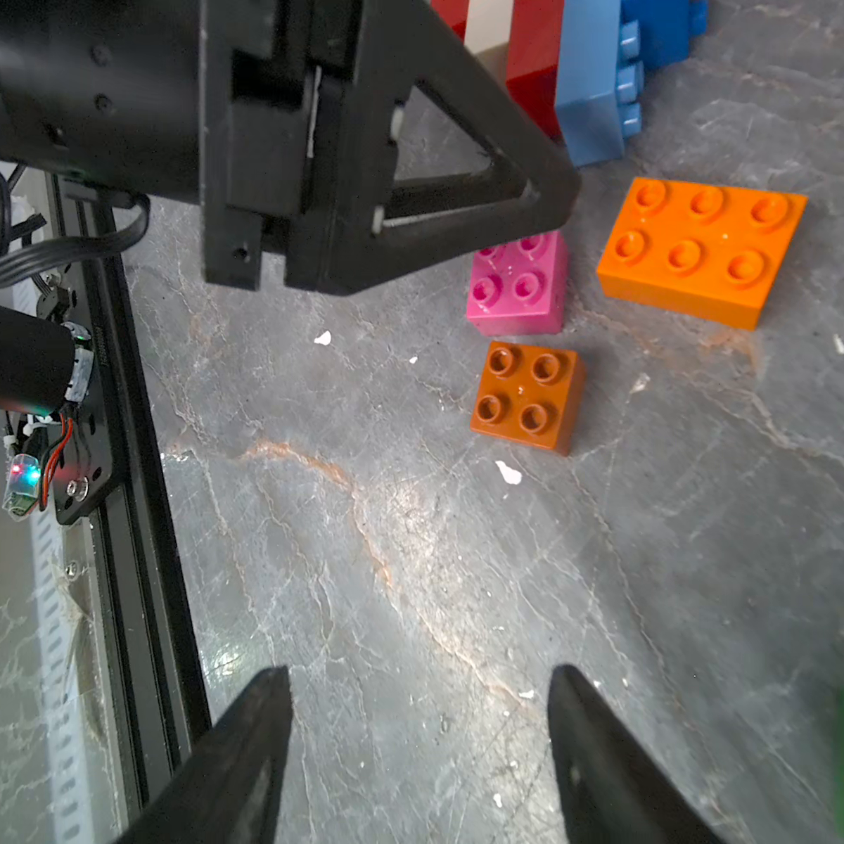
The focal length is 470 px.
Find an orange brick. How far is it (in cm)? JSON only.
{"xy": [698, 241], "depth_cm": 14.3}
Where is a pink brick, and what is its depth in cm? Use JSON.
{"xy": [515, 297], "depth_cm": 16.5}
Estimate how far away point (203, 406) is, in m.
0.279
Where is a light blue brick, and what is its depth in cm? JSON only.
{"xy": [600, 72], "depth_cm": 15.5}
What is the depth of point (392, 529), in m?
0.200
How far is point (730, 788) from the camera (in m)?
0.132
